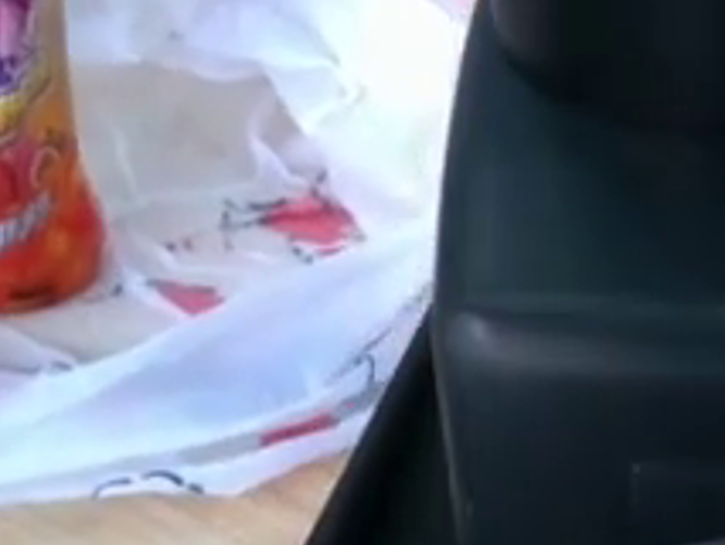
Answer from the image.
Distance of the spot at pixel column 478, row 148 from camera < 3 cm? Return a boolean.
false

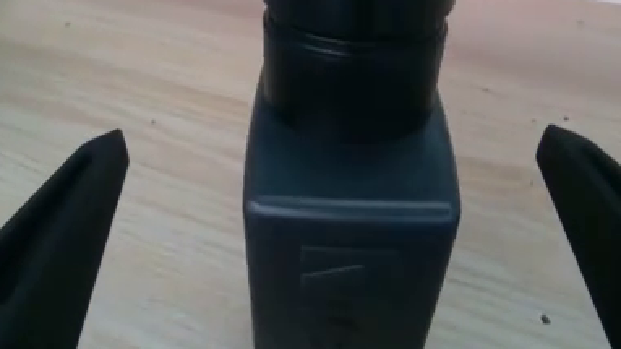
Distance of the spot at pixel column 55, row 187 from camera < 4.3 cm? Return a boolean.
false

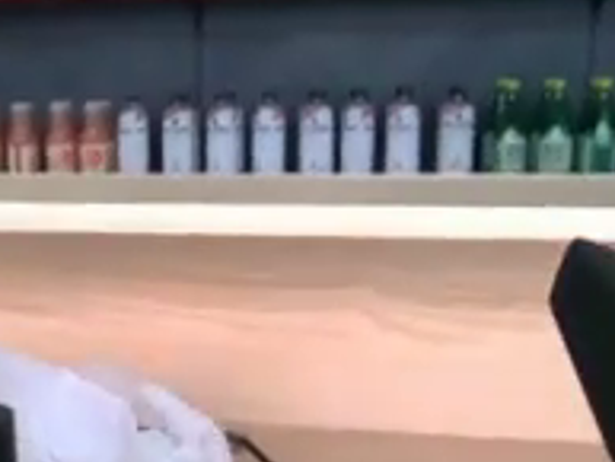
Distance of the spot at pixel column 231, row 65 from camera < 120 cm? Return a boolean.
false

